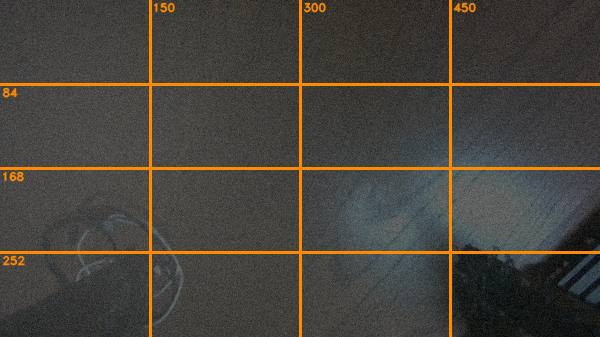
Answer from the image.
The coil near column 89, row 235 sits 37 centimeters from the camera.
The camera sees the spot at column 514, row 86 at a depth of 26 centimeters.
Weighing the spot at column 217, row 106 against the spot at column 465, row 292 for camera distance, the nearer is the spot at column 465, row 292.
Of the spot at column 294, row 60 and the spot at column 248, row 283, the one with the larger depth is the spot at column 248, row 283.
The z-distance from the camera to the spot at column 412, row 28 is 26 centimeters.
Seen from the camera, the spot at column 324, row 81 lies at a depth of 28 centimeters.
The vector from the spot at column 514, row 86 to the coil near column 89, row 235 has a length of 48 centimeters.
